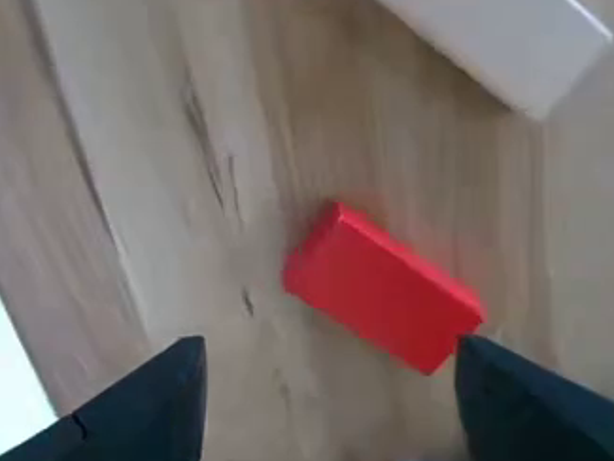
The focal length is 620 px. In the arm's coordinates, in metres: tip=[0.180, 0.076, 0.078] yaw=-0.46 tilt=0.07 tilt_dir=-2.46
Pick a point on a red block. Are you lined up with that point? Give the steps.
Red block: pixel (363, 280)
Spot straight below the gripper: (322, 191)
Gap right in the picture ≈ 0.013 m
Gap up in the picture ≈ -0.025 m
Picture right, in the arm's axes = (cos(yaw), sin(yaw)) = (cos(-0.46), sin(-0.46)) = (0.896, -0.444)
Picture up, in the arm's axes = (-sin(yaw), cos(yaw)) = (0.444, 0.896)
Move = gap right * picture right + gap up * picture up = 0.013 * (0.896, -0.444) + (-0.025) * (0.444, 0.896) = (0.001, -0.028) m
New position = tip + move = (0.180, 0.076) + (0.001, -0.028) = (0.181, 0.048) m
Distance to move = sqrt(0.001^2 + (-0.028)^2) = 0.028 m
Lined up (within 0.02 m)? 0.028 >= 0.02, so no
